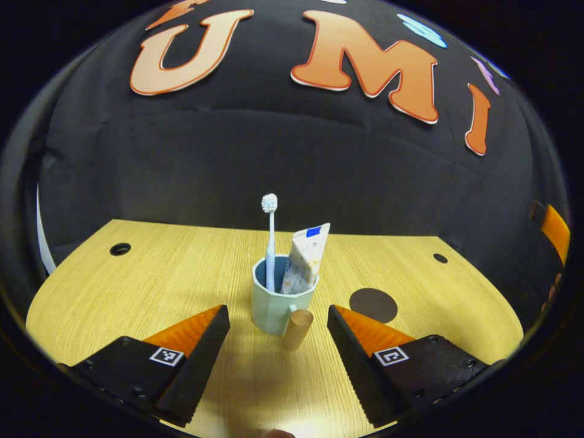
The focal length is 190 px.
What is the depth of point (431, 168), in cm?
40.2
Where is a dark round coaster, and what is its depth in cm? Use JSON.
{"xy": [373, 303], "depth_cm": 29.2}
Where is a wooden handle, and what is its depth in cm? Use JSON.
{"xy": [300, 320], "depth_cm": 15.4}
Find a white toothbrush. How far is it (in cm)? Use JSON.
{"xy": [271, 199], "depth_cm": 21.4}
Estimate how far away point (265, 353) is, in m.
0.204
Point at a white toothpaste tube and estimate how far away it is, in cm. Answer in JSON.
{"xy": [308, 242], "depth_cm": 17.5}
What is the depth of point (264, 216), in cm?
49.1
